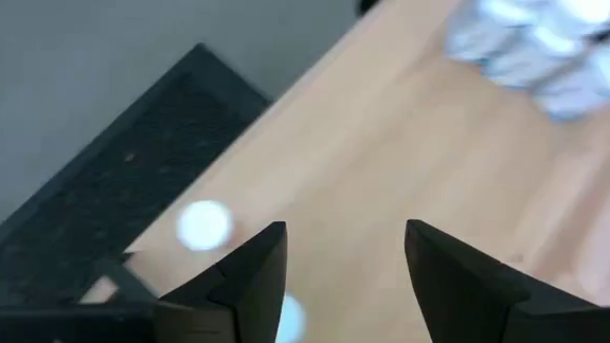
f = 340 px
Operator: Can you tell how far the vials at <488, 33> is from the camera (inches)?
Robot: 9.9
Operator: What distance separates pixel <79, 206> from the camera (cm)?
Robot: 59.4
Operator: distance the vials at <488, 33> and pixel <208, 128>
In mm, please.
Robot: 501
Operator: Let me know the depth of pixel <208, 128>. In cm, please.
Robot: 64.0
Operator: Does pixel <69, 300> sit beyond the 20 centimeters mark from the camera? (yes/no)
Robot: Yes.
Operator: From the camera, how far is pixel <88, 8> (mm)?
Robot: 1145
